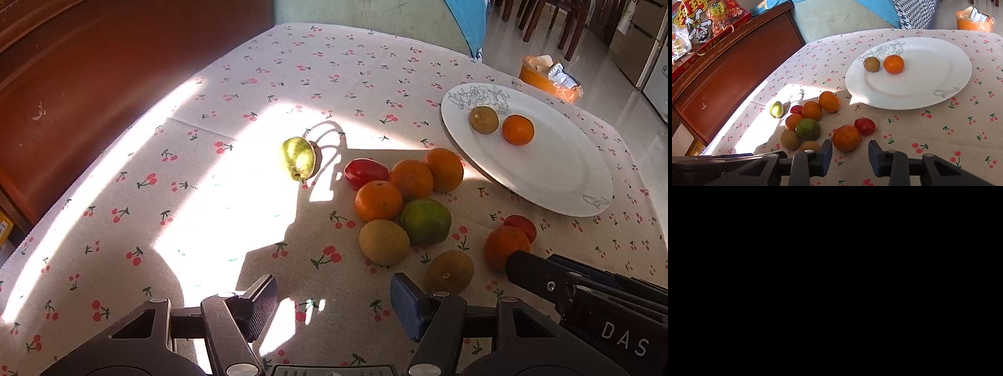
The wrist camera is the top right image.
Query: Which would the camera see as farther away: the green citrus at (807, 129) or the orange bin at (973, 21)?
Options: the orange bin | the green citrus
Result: the orange bin
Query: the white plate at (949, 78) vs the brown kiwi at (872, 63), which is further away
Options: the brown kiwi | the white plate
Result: the brown kiwi
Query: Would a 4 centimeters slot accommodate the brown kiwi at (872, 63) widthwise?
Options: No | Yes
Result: Yes
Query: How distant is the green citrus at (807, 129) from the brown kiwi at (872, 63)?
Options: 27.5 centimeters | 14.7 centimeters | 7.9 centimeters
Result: 14.7 centimeters
